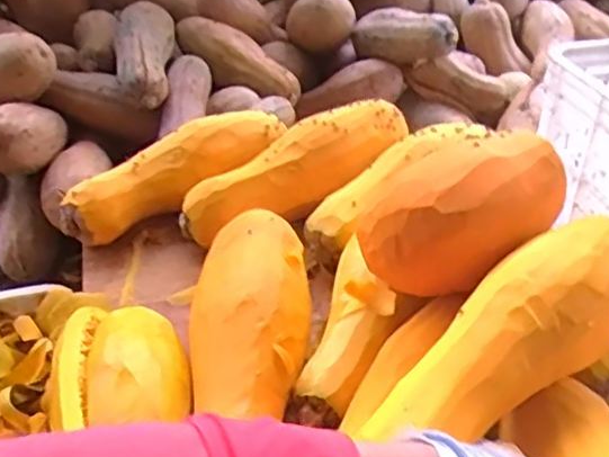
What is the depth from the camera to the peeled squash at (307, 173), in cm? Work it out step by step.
Edges: (191, 238), (399, 110)
Physical span across the line of sight ≈ 35.0 cm
Span in pixels = sqrt((399 - 191)^2 + (238 - 110)^2) = 244 px
Focal length ≈ 680 px
Depth = focal length * physical span / span in pixels = 680 * 35.0 / 244 = 97.5 cm
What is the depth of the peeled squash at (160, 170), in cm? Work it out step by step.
Edges: (66, 230), (272, 115)
Physical span across the line of sight ≈ 34.1 cm
Span in pixels = sqrt((272 - 66)^2 + (230 - 115)^2) = 236 px
Depth = focal length * physical span / span in pixels = 680 * 34.1 / 236 = 98.3 cm
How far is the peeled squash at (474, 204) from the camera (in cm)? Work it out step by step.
Edges: (378, 277), (550, 142)
Physical span across the line of sight ≈ 22.7 cm
Span in pixels = sqrt((550 - 378)^2 + (277 - 142)^2) = 219 px
Depth = focal length * physical span / span in pixels = 680 * 22.7 / 219 = 70.5 cm
